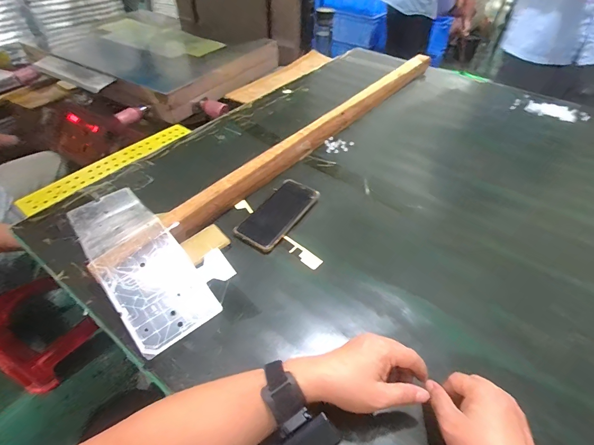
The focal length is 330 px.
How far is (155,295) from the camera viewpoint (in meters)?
0.454

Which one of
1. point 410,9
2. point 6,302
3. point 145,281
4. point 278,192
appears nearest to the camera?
point 145,281

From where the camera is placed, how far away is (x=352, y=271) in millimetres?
514

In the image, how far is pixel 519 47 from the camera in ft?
3.554

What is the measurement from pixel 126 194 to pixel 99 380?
2.841ft

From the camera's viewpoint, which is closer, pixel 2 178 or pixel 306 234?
pixel 306 234

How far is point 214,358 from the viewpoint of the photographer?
0.414 metres

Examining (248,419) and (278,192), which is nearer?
(248,419)

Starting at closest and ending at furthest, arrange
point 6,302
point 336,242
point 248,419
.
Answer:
point 248,419
point 336,242
point 6,302

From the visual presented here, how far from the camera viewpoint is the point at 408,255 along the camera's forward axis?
0.542 m

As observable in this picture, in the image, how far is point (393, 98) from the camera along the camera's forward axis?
0.929 meters

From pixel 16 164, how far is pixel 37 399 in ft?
2.508

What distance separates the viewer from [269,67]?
3.649 ft

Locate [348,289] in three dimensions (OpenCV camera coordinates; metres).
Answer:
(0.078, 0.101, 0.495)

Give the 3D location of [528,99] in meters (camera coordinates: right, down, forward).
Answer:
(0.643, -0.343, 0.910)

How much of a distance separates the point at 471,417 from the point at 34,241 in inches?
26.07

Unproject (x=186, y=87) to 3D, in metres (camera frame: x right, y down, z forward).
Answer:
(-0.295, -0.361, 0.876)

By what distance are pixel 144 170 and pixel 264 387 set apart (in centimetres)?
52.0

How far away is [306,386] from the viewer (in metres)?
0.332

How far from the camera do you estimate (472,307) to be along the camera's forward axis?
1.589ft

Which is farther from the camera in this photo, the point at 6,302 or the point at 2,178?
the point at 2,178

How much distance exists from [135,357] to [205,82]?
0.772m

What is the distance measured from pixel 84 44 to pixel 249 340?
6.369 ft
